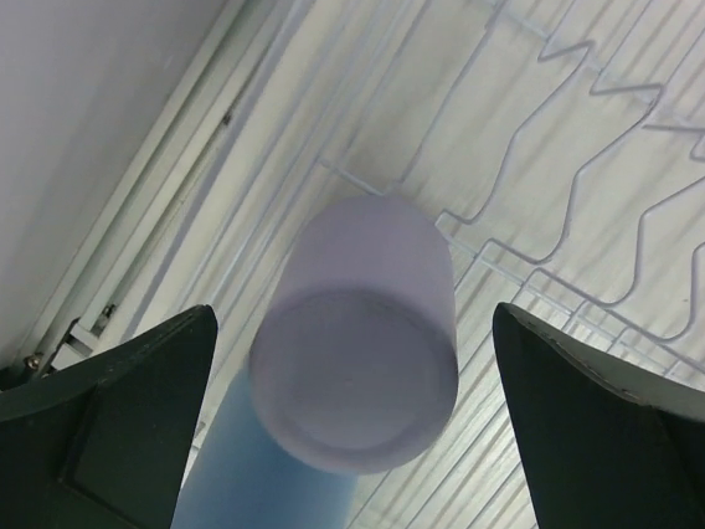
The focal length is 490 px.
Which of pixel <210, 474> or pixel <353, 47> is the shorter distance from the camera?
pixel <210, 474>
Can you tell me whether pixel <103, 523> or pixel <286, 421> is closer to the camera?
pixel <103, 523>
dist pixel <210, 474> to pixel <210, 461>? Answer in cm.
approx. 0.9 centimeters
